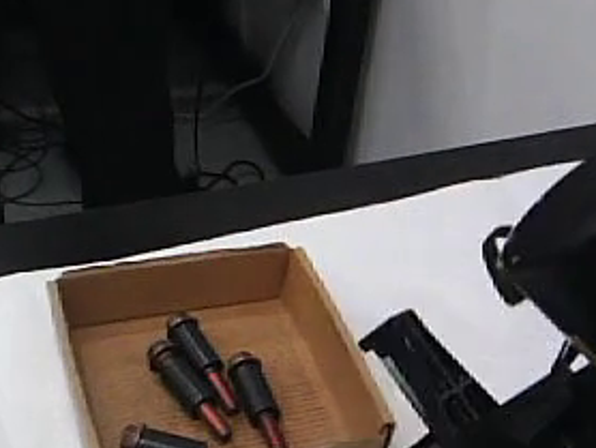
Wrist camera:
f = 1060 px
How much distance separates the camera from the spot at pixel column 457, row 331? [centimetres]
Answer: The distance from the camera to the spot at pixel column 457, row 331 is 65.1 centimetres.
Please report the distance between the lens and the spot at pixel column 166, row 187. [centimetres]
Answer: Seen from the camera, the spot at pixel column 166, row 187 lies at a depth of 148.4 centimetres.
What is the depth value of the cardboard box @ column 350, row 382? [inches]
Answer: Along the camera's viewing axis, the cardboard box @ column 350, row 382 is 22.5 inches out.
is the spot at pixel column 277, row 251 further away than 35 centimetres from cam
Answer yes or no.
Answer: yes
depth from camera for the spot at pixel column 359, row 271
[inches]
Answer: The spot at pixel column 359, row 271 has a depth from the camera of 27.1 inches.
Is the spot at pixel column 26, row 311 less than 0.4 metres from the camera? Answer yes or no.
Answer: no
